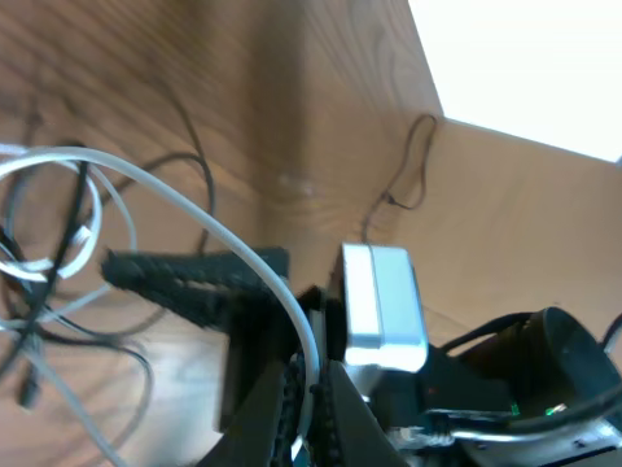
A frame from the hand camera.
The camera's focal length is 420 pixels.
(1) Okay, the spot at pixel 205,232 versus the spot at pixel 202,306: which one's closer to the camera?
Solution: The spot at pixel 202,306.
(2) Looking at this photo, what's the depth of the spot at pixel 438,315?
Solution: 36.5 in.
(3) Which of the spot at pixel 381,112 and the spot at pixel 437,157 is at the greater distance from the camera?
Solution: The spot at pixel 437,157.
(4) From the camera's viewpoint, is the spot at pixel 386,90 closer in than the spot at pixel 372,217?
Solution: Yes.
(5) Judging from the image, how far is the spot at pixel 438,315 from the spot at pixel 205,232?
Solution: 26.0 in.
